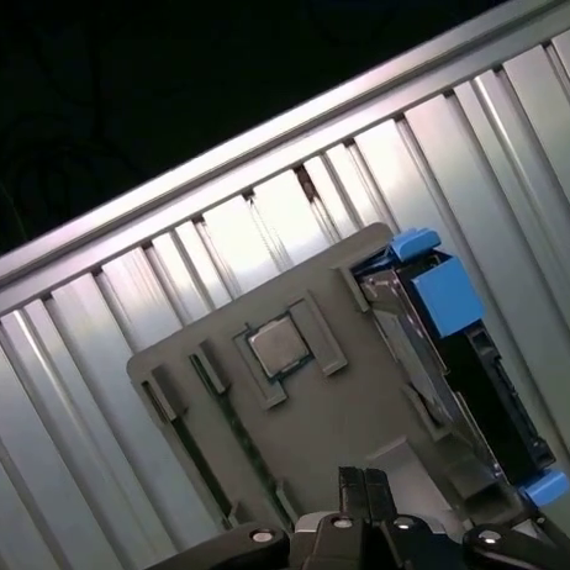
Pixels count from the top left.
Query: How must the grey plastic holder plate @ <317, 412> translate in the camera frame (left/right, up/down, forward/back) to arrive where the small square silver processor chip @ <278, 346> is?
[A] left 2.7 cm, down 4.7 cm, back 1.0 cm
[B] right 2.7 cm, up 4.7 cm, back 1.0 cm
[C] right 2.7 cm, down 4.7 cm, back 1.0 cm
[D] left 2.7 cm, up 4.7 cm, back 1.0 cm
Result: D
Query: is the small square silver processor chip too wide for a gripper opening of 2 cm?
[A] No
[B] Yes
Result: B
